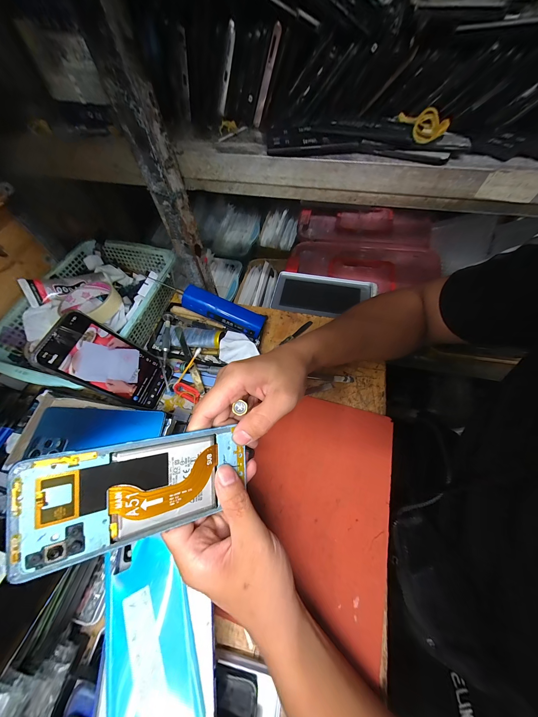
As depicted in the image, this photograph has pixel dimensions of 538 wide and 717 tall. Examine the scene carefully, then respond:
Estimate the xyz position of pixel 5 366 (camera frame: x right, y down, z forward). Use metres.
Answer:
(-0.340, 0.011, 0.312)

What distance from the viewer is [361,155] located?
0.234 metres

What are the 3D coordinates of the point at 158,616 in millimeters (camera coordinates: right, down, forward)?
(-102, 238, 223)

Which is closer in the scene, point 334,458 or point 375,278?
point 334,458

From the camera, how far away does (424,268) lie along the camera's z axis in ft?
1.580

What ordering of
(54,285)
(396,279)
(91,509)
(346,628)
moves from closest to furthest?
(91,509), (346,628), (54,285), (396,279)

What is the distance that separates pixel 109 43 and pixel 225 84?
11.5 centimetres

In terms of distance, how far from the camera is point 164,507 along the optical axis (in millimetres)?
188

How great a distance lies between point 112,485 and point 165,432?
12.7 centimetres

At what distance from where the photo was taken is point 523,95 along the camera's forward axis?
0.218 metres

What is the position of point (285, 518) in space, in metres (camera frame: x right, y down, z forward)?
(0.019, 0.187, 0.282)

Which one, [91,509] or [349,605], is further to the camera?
[349,605]

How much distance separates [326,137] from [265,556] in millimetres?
373

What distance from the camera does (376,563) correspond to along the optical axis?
0.259m

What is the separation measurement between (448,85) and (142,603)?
1.829 feet

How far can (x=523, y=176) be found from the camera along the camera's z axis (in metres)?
0.212

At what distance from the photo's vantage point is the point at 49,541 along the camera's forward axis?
15.3 centimetres

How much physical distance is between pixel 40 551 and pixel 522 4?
19.49 inches

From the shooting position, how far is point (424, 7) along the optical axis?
0.609ft

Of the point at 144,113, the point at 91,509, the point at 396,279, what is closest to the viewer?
the point at 91,509

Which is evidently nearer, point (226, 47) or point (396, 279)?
point (226, 47)

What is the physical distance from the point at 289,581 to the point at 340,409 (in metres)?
0.200

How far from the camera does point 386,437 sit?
0.320m
